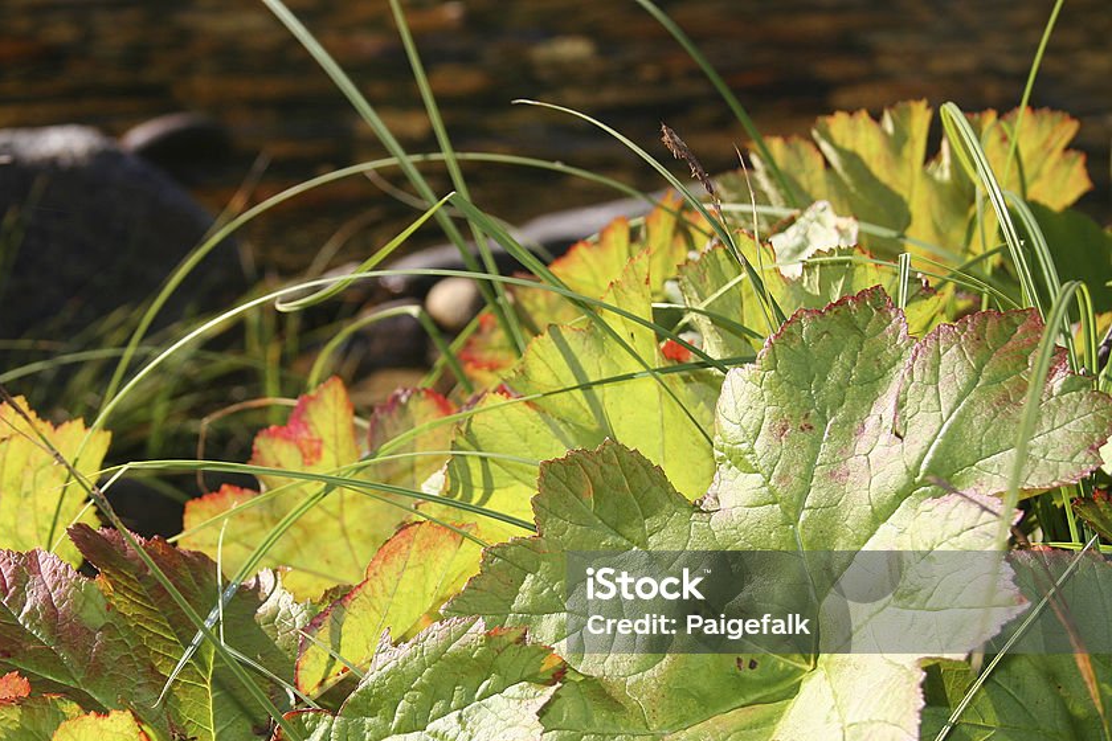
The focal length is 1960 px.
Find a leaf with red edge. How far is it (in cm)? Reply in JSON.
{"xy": [915, 179], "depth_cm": 106.3}
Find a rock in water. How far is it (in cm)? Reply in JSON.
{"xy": [17, 244], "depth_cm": 221.3}
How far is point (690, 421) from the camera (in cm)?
93.9
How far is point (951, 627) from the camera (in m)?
0.843
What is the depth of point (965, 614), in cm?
84.3
